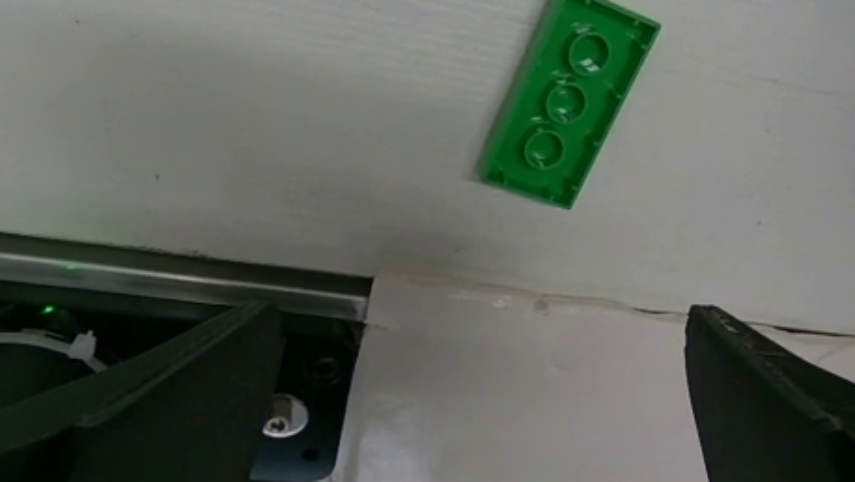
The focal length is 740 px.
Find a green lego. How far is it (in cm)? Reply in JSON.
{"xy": [590, 43], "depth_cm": 21.8}
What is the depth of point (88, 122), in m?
0.212
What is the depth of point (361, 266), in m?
0.249
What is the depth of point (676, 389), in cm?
29.4
